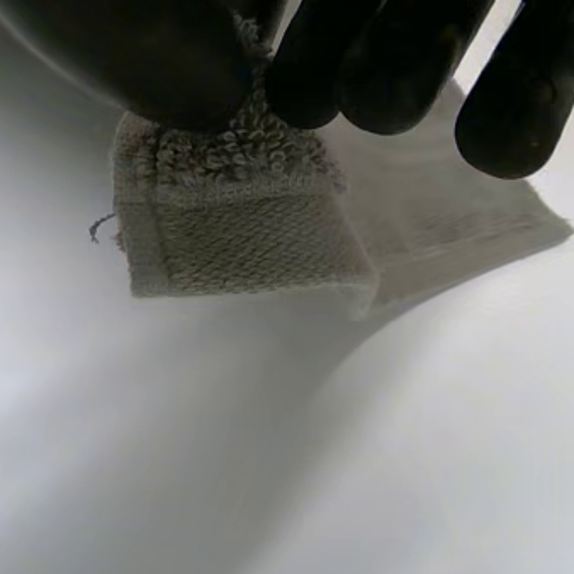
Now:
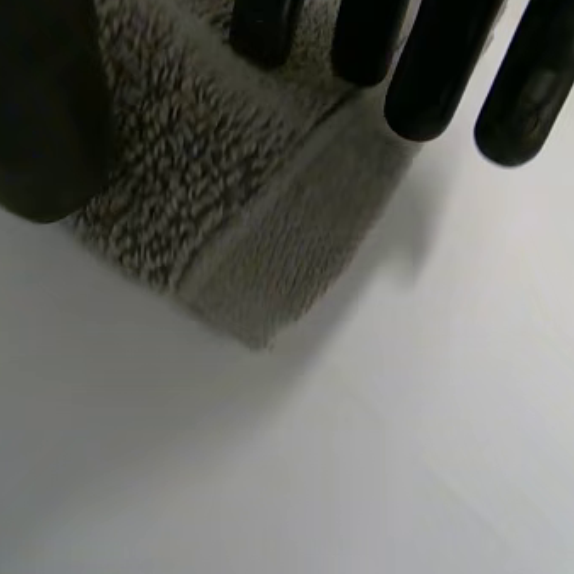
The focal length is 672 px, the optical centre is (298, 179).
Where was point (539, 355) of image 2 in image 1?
[558, 497]
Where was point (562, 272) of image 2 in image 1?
out of view
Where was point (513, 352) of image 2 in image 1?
[539, 493]
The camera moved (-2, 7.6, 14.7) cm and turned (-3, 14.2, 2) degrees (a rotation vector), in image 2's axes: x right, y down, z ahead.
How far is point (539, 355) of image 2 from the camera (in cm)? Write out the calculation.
In image 1: (558, 497)
Lens distortion: small
Without the rotation = (558, 497) rotated by (3, -14.2, -2) degrees = (386, 431)
Shift in x = 386 - 539 = -153 px
Pixels from centre = 386 - 298 = 88 px
Depth = (focal length * move right - pixels from centre * move ahead) / shift = (672 * (-2) - 88 * 14.7) / (-153) = (-1344 - 1293.6) / (-153) = -2637.6 / (-153) = 17.2 cm
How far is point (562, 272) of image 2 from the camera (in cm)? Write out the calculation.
In image 1: out of view, so can't triangulate
Estimated depth ~ 20.6 cm
